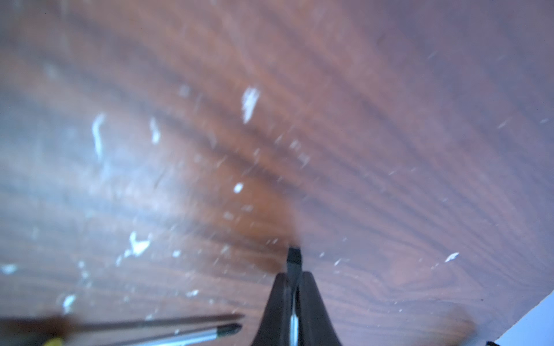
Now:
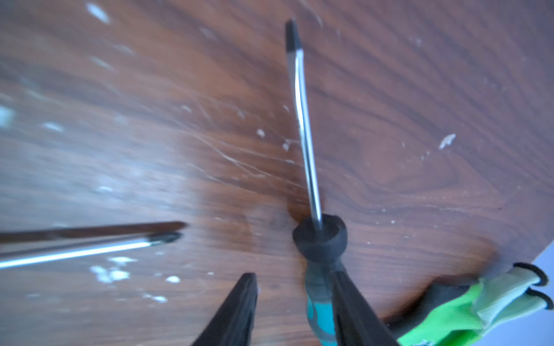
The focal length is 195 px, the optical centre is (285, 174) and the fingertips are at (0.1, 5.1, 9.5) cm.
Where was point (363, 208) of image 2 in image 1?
[380, 301]
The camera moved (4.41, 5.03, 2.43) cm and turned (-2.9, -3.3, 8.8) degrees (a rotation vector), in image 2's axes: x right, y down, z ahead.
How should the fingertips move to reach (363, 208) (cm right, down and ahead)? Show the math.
In image 1: (380, 301)
Lens distortion: small, but non-square pixels can throw off triangulation
Estimated depth ≈ 12.2 cm
Right of the camera ≈ 4.8 cm
Down from the camera ≈ 2.0 cm
From the fingertips = (right, down, depth) - fingertips = (4.8, 2.0, 12.2) - (0.1, 5.1, 9.5) = (4.7, -3.1, 2.7) cm
Between the fingers? no
